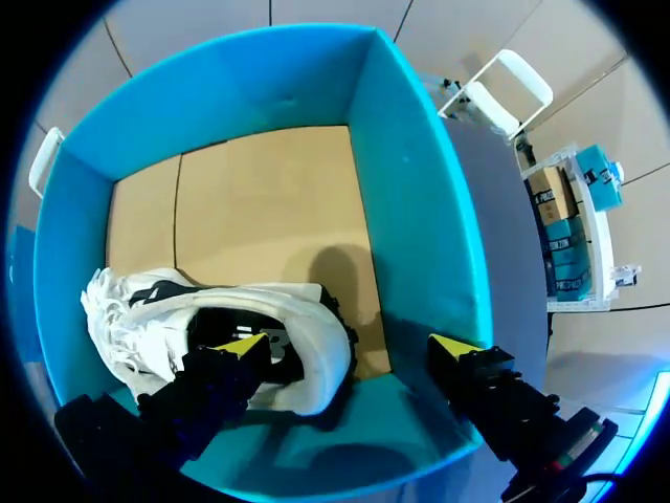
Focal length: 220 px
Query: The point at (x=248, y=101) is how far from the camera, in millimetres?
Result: 158
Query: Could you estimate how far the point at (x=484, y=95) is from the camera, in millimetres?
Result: 872
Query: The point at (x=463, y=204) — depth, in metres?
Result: 0.087
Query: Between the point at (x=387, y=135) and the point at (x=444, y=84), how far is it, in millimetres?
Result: 2108
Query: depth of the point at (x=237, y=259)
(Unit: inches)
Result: 7.6
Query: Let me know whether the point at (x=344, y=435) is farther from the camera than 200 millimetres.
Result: no
